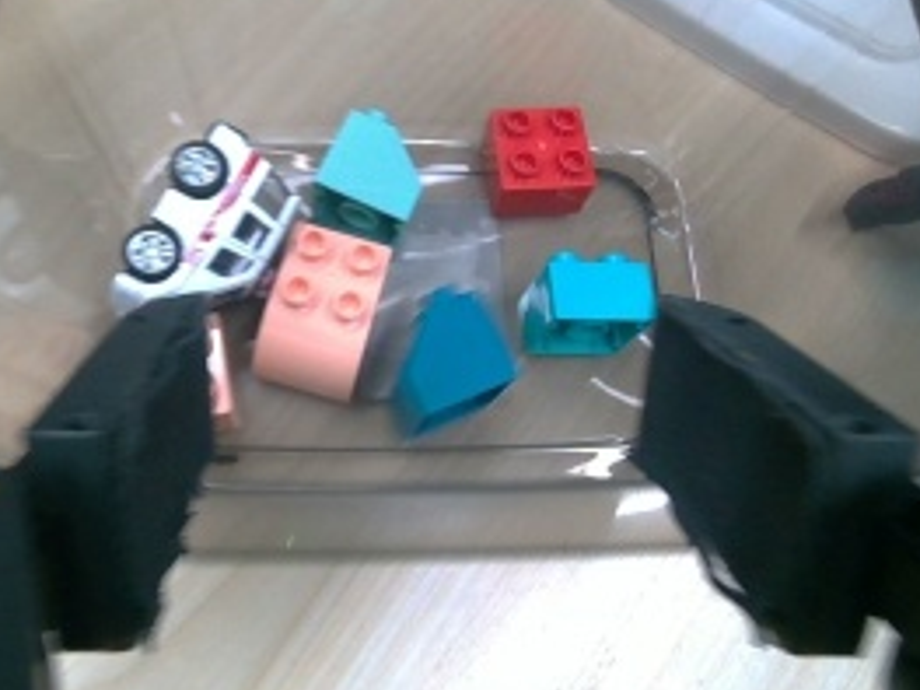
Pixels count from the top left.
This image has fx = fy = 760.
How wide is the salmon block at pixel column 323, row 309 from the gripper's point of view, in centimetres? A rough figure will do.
Roughly 3 centimetres.
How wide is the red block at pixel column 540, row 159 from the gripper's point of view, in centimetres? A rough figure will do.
Roughly 3 centimetres.
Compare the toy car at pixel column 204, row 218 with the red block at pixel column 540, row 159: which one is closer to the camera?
Going with the toy car.
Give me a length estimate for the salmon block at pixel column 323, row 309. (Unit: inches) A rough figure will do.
2 inches end to end.
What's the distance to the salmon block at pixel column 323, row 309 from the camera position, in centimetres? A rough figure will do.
It's 23 centimetres away.
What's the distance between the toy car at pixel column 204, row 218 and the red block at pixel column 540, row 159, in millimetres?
Approximately 113 millimetres.
